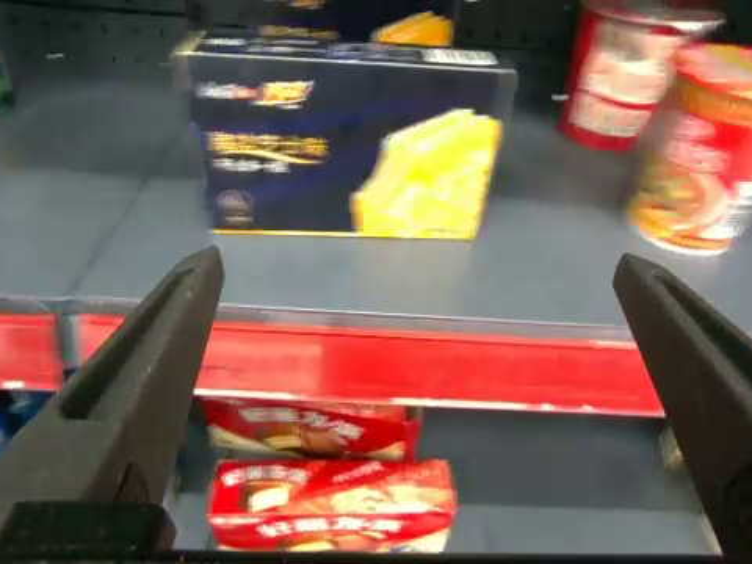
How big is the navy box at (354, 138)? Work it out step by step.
Actual size: about 15.5 cm
Edges: (200, 133), (499, 143)
Size in pixels = sqrt((499 - 200)^2 + (143 - 133)^2) = 299 px
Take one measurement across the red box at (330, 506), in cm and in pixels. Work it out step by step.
Actual size: about 23.8 cm
Edges: (209, 506), (456, 506)
Size in pixels = 456 - 209 = 247 px
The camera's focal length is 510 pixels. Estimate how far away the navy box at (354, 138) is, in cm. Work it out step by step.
Distance = focal length * actual size / size in pixels = 510 * 15.5 / 299 = 26.4 cm
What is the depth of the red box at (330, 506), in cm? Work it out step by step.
Distance = focal length * actual size / size in pixels = 510 * 23.8 / 247 = 49.1 cm
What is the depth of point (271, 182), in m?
0.276
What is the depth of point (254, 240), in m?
0.296
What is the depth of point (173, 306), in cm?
10.1
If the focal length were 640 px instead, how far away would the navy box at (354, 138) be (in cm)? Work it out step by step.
Distance = focal length * actual size / size in pixels = 640 * 15.5 / 299 = 33.2 cm
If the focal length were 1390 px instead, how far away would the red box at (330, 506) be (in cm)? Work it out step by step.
Distance = focal length * actual size / size in pixels = 1390 * 23.8 / 247 = 133.9 cm
